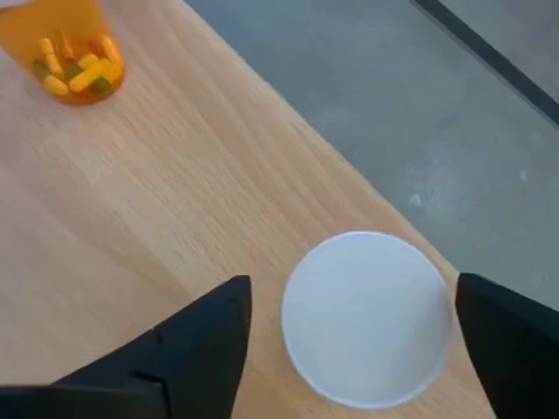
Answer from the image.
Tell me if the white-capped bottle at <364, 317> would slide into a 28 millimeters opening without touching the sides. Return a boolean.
false
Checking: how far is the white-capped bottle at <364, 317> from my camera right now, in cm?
That's 10.6 centimeters.
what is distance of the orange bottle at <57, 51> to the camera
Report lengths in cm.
15.9 centimeters, roughly.
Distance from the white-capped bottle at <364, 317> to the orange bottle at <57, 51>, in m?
Somewhere around 0.154 meters.
